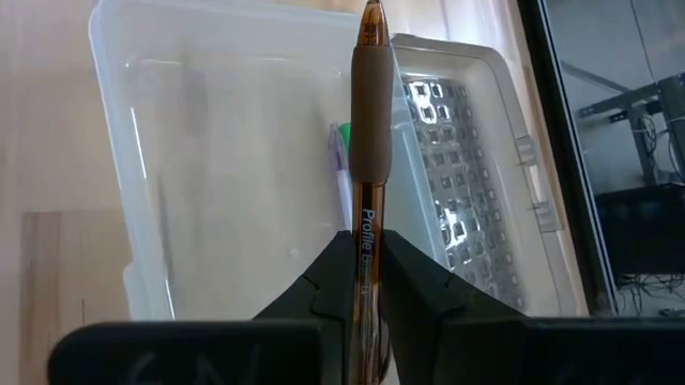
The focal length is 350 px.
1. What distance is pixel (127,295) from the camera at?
I'd say 134 millimeters.
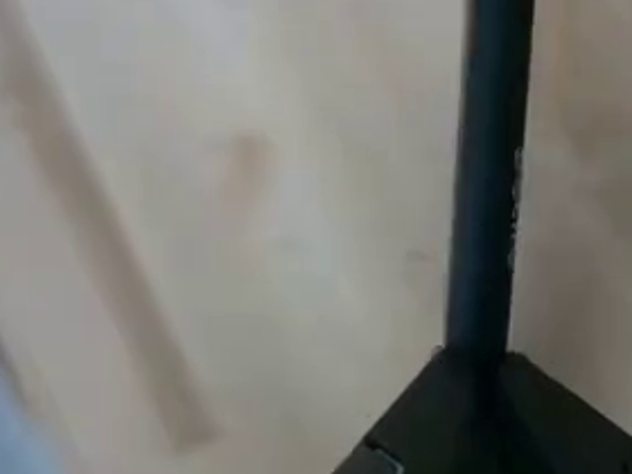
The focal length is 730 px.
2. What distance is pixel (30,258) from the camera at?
I'd say 174 millimeters.
